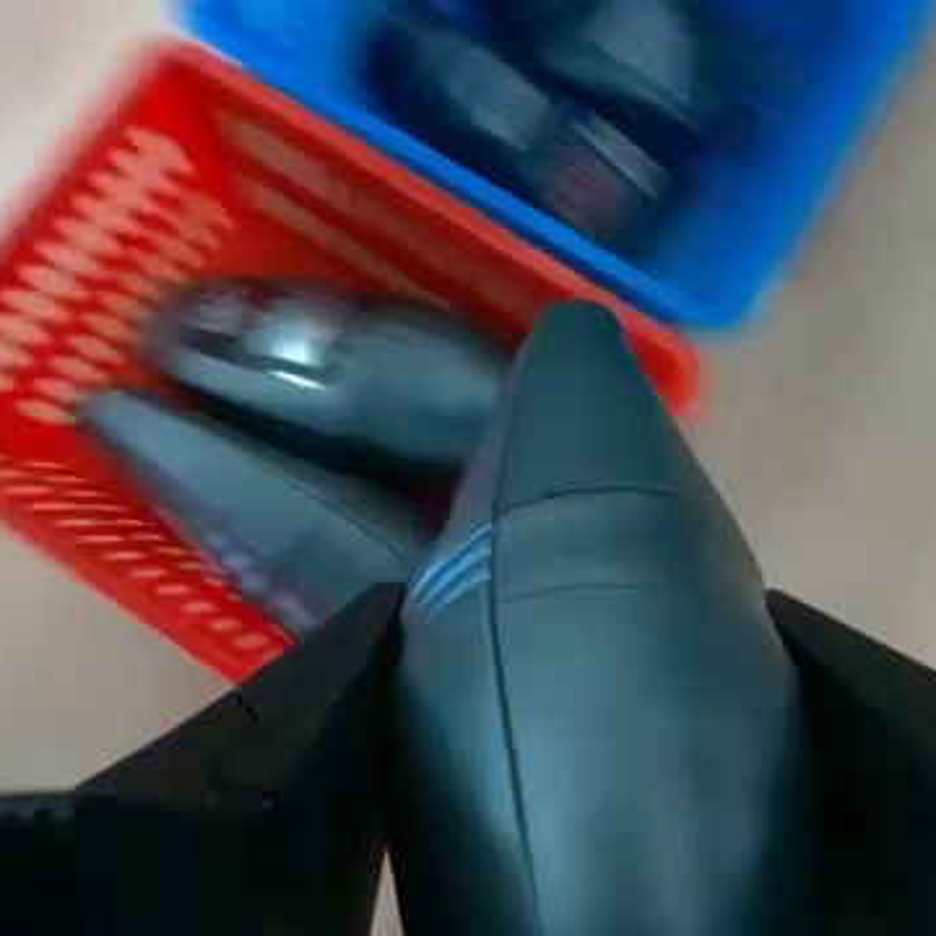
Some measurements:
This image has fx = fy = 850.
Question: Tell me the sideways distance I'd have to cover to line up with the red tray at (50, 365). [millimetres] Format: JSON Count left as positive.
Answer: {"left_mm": 123}

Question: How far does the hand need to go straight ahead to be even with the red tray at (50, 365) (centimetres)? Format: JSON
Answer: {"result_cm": 11.1}

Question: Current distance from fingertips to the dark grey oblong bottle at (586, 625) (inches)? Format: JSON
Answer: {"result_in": 1.4}

